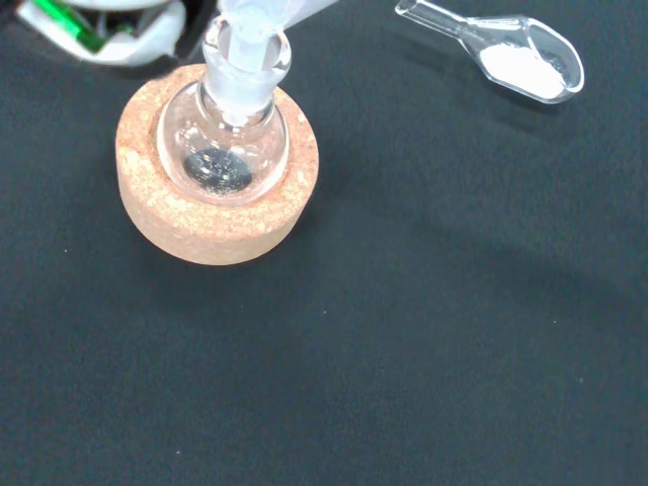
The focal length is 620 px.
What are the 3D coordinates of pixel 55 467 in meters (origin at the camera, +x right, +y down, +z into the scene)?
(-0.093, 0.076, 0.213)

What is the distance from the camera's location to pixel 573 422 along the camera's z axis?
273mm

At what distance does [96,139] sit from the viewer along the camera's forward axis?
0.260 metres

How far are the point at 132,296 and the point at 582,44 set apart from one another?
0.946 feet

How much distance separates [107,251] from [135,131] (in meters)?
0.049

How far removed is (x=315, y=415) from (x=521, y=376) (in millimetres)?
96

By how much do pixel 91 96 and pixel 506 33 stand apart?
20.6 cm

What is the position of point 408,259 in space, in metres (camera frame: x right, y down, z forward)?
(0.037, 0.007, 0.279)

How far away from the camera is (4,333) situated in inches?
8.81

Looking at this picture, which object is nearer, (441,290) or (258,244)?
(258,244)

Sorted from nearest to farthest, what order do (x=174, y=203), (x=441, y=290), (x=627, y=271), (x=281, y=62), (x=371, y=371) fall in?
(x=281, y=62), (x=174, y=203), (x=371, y=371), (x=441, y=290), (x=627, y=271)

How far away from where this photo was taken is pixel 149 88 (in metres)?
0.239

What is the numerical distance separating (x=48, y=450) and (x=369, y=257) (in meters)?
0.145

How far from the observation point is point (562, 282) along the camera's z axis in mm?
298

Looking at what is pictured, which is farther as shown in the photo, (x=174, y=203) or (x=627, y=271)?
(x=627, y=271)

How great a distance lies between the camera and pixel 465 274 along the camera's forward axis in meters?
0.285

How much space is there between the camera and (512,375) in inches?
10.74

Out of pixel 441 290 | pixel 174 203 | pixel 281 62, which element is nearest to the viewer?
pixel 281 62

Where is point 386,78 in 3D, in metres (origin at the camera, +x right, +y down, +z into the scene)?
(0.030, -0.084, 0.313)

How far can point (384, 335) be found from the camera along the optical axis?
26.3cm

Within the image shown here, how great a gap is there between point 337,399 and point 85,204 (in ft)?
0.418

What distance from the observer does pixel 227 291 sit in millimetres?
251

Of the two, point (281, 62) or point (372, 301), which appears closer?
point (281, 62)
